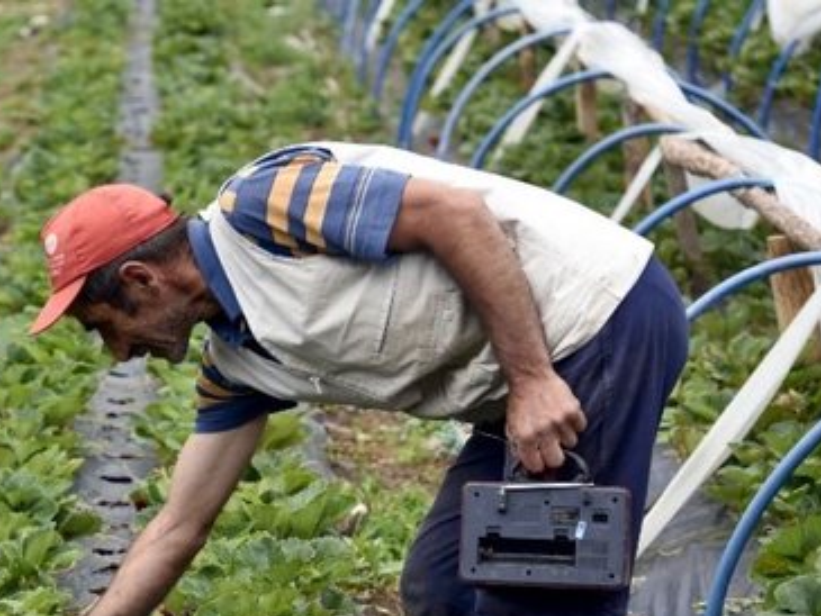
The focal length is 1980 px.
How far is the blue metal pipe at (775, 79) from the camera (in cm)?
944.5
